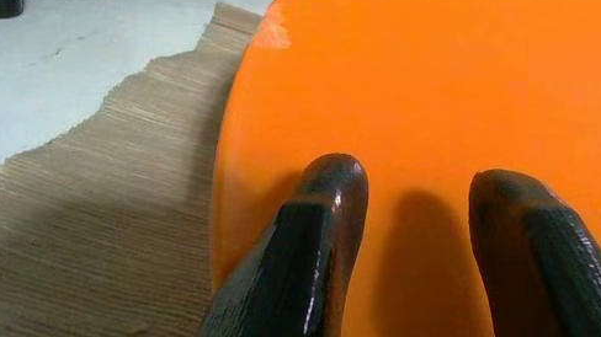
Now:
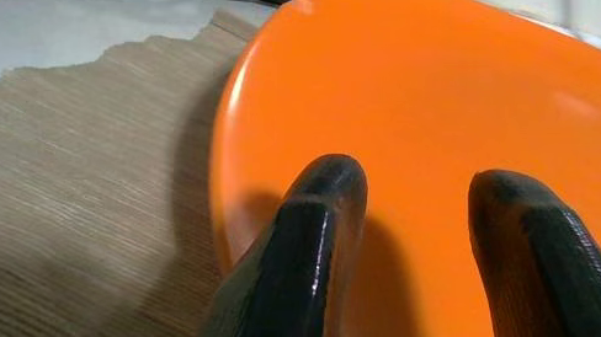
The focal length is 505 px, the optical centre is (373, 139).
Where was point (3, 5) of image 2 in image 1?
[85, 19]
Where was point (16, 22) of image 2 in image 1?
[100, 39]
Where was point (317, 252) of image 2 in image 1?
on the gripper
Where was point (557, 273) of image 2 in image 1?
on the gripper
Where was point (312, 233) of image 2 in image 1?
on the gripper
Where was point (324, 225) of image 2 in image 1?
on the gripper
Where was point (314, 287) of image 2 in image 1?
on the gripper
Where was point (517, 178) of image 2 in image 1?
on the gripper
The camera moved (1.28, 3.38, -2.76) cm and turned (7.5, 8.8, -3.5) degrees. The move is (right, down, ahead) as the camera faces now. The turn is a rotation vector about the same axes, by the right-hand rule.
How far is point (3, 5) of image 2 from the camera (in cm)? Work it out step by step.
In image 1: (85, 19)
Lens distortion: small
Without the rotation = (85, 19) rotated by (-7.5, -8.8, 3.5) degrees = (-12, 57)
Shift in y = 57 - 5 = 52 px
Pixels from centre = 57 - 139 = -82 px
Depth = (focal length · move down - pixels from centre · move ahead) / shift = (505 · 3.38 - (-82) · (-2.76)) / 52 = (1706.9 - 226.32) / 52 = 1480.58 / 52 = 28.5 cm
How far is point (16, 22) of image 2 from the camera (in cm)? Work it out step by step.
In image 1: (100, 39)
Lens distortion: small
Without the rotation = (100, 39) rotated by (-7.5, -8.8, 3.5) degrees = (2, 80)
Shift in y = 80 - 22 = 58 px
Pixels from centre = 80 - 139 = -59 px
Depth = (focal length · move down - pixels from centre · move ahead) / shift = (505 · 3.38 - (-59) · (-2.76)) / 58 = (1706.9 - 162.84) / 58 = 1544.06 / 58 = 26.6 cm
